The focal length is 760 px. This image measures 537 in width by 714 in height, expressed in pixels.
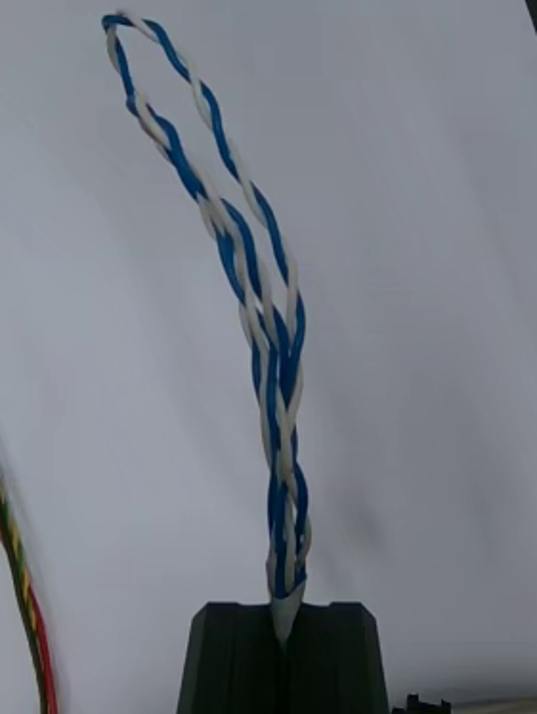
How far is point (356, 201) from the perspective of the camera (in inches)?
6.01

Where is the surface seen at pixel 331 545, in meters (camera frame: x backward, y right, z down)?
(-0.187, 0.015, 0.044)

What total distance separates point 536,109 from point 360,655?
0.101 m

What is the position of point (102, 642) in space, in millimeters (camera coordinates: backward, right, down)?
(-212, -44, 75)

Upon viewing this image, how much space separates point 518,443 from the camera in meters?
0.167

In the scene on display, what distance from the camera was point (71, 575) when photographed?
0.205 metres

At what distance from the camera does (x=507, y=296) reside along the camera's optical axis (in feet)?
0.508

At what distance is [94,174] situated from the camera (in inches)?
6.31

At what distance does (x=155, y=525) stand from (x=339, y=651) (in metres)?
0.101

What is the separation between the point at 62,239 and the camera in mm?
168

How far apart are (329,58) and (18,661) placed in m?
0.181

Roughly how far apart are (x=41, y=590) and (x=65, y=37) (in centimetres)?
14.2

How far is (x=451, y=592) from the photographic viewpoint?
0.611 ft

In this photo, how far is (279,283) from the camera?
6.40 inches

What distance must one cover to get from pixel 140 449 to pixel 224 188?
68 millimetres

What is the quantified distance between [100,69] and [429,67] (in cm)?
6.7

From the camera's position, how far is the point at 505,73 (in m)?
0.137

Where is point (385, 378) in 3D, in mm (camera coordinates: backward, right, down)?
(-167, 26, 4)

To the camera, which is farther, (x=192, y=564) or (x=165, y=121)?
(x=192, y=564)

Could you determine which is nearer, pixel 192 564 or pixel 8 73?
pixel 8 73

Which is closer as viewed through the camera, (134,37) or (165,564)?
(134,37)
